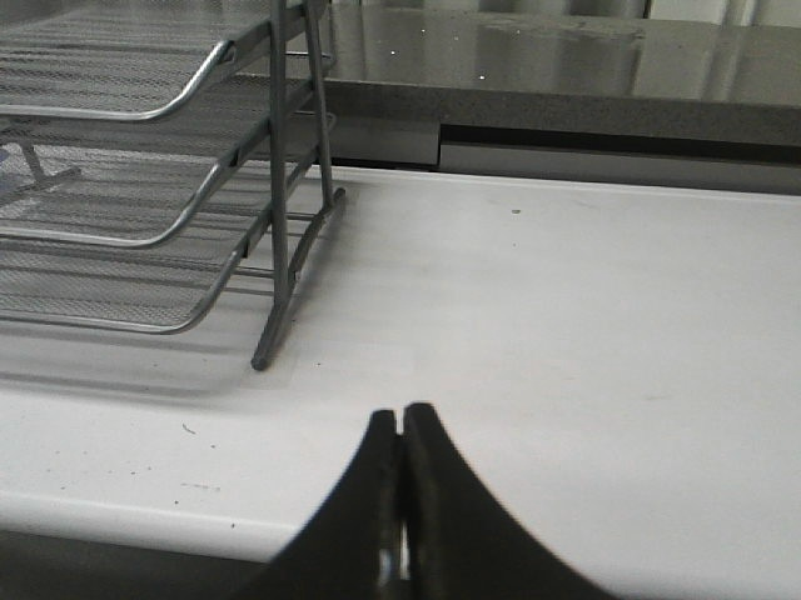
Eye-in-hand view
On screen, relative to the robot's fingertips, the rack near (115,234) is higher.
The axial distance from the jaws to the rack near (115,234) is 212 millimetres.
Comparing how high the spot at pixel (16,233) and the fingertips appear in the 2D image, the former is higher.
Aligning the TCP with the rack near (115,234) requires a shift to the left.
